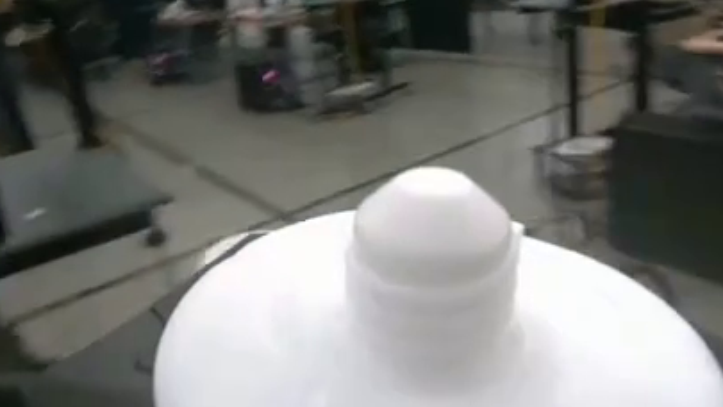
> Which sits further from the lens, pixel x=407, y=115 or pixel x=125, y=58?
pixel x=125, y=58
> Where along the depth axis is pixel x=234, y=95, counting from the camera? In feet, please. Just the number.
18.1
> Tell me how far it is between pixel x=597, y=157 and pixel x=511, y=188. In feet, please. Just the number.
1.6
> Quick sanity check: pixel x=597, y=157 more than 7 feet out from the camera?
yes
> Check whether the distance from the camera to pixel x=100, y=147 is below 3 feet.
no
> is pixel x=218, y=136 more distant from the lens than pixel x=511, y=188
yes
> In the actual world, pixel x=125, y=58 is how far from pixel x=407, y=115? In feet, please. Just the number.
9.2
> I'm wondering how far pixel x=218, y=136 is from pixel x=234, y=95. In feet, please. Just the number.
3.4
